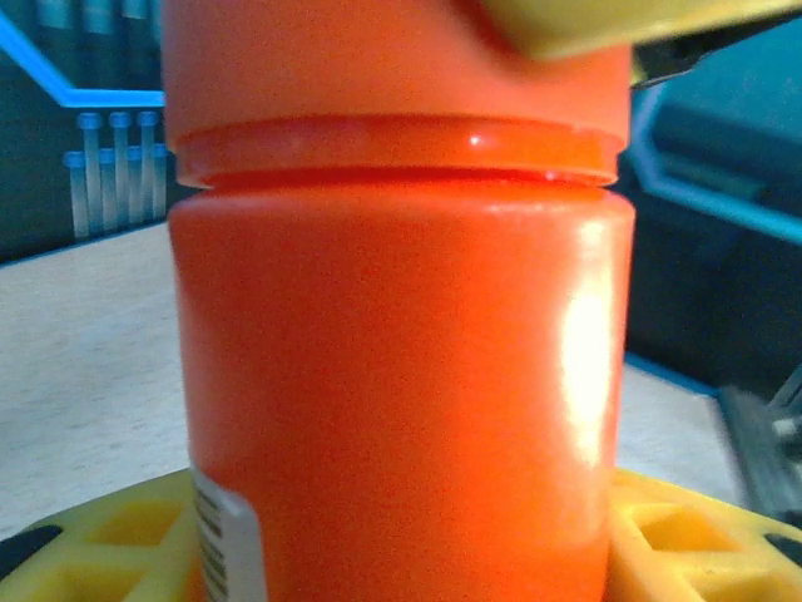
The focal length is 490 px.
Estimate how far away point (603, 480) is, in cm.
5.6
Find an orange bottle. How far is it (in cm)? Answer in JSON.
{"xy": [402, 251], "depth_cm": 4.2}
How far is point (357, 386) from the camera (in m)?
0.04
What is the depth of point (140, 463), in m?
0.32
